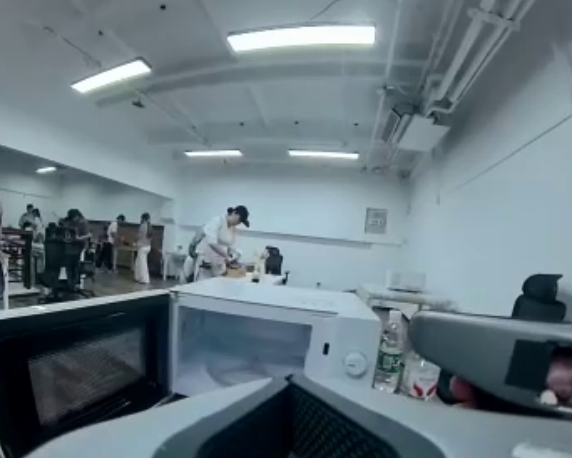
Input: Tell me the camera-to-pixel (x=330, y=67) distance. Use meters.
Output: Roughly 3.09 m from the viewpoint.
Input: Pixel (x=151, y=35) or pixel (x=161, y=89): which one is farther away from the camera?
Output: Pixel (x=161, y=89), I'd say.
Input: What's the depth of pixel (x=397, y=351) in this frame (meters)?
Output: Maybe 0.61 m.
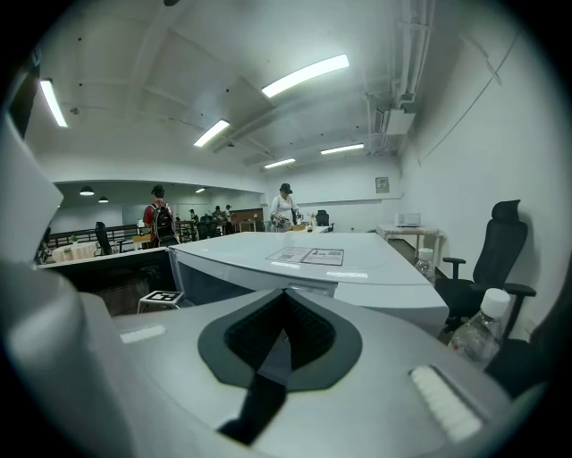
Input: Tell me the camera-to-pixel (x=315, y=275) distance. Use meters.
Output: Roughly 0.12 m from the viewpoint.
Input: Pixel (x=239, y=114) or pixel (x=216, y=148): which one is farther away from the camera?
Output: Pixel (x=216, y=148), I'd say.
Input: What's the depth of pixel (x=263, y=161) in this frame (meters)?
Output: Maybe 5.04 m.
